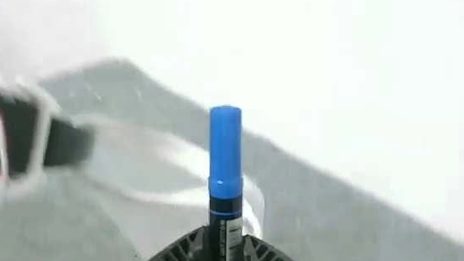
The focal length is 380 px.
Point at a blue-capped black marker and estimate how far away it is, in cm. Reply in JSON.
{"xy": [226, 118], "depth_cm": 11.2}
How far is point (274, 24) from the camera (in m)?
0.502
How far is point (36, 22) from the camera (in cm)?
83.4
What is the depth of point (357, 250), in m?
0.485
